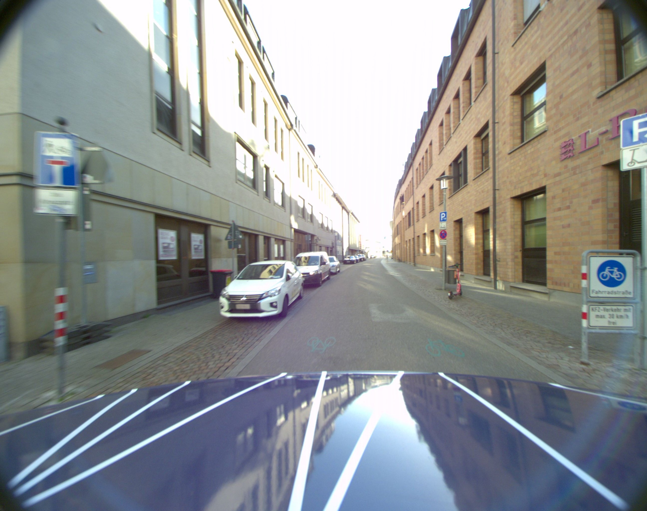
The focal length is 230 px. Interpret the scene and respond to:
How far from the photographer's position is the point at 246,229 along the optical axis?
11.2 metres

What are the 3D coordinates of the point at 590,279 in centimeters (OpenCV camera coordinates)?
(361, 29, 308)

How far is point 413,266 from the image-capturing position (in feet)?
95.4

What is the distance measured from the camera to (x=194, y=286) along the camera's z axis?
25.4 ft

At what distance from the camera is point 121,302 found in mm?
5226

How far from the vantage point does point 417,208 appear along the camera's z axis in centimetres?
2587

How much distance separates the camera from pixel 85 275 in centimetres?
452

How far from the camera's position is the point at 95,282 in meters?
4.69

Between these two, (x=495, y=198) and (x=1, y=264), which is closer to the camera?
(x=1, y=264)

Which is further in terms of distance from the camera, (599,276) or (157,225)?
(157,225)

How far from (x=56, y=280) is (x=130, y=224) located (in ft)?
6.00

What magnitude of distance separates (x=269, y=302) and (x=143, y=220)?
3.85m

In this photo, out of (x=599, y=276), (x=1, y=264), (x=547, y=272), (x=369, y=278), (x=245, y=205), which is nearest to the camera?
(x=599, y=276)

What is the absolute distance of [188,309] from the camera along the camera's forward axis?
23.8 ft

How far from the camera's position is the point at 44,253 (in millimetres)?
3949

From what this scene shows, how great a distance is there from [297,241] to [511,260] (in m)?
16.2

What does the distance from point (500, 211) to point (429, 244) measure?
1170cm

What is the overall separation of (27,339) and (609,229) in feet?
39.0

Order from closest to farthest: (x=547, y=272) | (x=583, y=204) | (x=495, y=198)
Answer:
(x=583, y=204), (x=547, y=272), (x=495, y=198)

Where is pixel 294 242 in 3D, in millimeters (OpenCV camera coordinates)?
(-2594, -1304, 19347)

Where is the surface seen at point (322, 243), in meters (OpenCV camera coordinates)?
(-0.32, -1.87, 29.55)

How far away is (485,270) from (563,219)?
17.2 ft

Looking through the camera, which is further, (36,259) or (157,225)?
(157,225)
